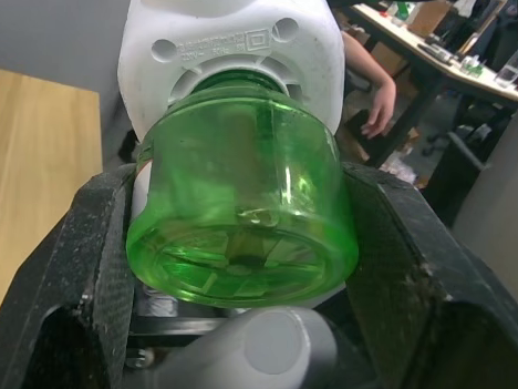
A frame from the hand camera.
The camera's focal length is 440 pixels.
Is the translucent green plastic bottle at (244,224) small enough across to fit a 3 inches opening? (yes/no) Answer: yes
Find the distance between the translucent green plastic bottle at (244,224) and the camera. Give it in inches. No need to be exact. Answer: 3
